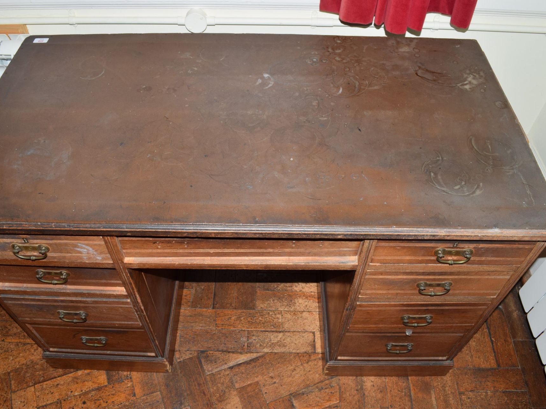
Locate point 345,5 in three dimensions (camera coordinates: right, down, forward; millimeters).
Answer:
(241, -662, 1626)

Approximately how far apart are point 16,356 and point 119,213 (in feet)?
3.62

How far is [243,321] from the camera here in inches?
79.4

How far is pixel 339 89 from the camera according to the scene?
1.53 metres

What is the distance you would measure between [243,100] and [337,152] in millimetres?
344

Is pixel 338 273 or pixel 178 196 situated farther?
pixel 338 273

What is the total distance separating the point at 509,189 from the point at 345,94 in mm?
545

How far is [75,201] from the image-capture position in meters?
1.22

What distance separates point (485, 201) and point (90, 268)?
1093mm

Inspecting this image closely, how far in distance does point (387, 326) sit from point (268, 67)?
929 mm

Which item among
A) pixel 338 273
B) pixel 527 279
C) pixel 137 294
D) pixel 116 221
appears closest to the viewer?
pixel 116 221

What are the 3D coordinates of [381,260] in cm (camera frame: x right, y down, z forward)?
(29, 15, 133)

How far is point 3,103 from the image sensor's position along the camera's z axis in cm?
145

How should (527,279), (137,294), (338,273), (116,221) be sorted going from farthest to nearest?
(527,279)
(338,273)
(137,294)
(116,221)

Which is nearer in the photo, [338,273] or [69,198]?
[69,198]

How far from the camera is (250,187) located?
1.26 m

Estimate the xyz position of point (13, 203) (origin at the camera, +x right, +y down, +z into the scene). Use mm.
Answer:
(-654, -2, 1211)

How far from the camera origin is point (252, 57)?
1.62m

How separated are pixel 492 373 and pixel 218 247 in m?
1.29

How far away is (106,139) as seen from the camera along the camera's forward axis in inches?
53.7

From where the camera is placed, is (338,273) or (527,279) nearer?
(338,273)

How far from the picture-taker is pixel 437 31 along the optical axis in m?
1.85

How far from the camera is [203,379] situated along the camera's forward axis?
1.86 metres
